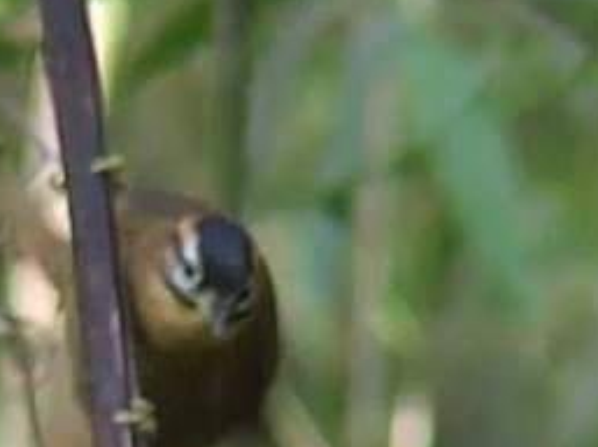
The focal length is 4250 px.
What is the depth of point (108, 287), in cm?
93.0
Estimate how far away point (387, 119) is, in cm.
158.9
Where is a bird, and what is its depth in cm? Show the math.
Pixel: (187, 320)
Edges: (145, 189), (224, 441)
Size in the image = √((224 − 145)² + (441 − 189)²) = 264 px
True size ≈ 7.8 cm
Depth = focal length × true size / size in the image = 4250 × 7.8 / 264 = 125.6 cm
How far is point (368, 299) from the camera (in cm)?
164.2
